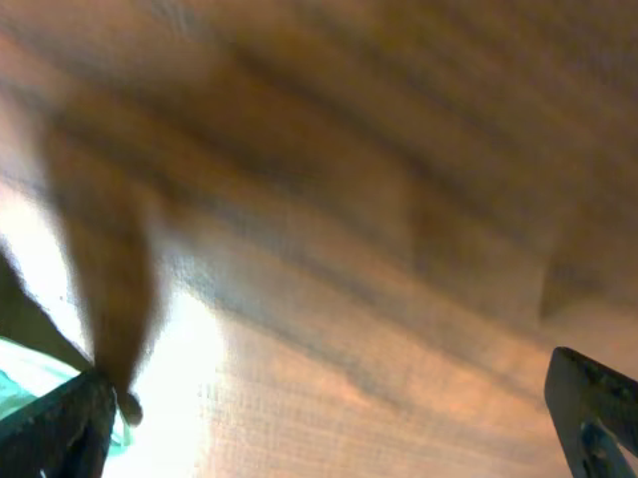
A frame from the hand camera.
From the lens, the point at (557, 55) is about 0.085m away.
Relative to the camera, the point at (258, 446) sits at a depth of 0.111m.
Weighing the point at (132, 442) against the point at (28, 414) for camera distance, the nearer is the point at (28, 414).
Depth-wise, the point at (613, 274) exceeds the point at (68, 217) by 0.028m.
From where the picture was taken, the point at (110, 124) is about 0.076m away.
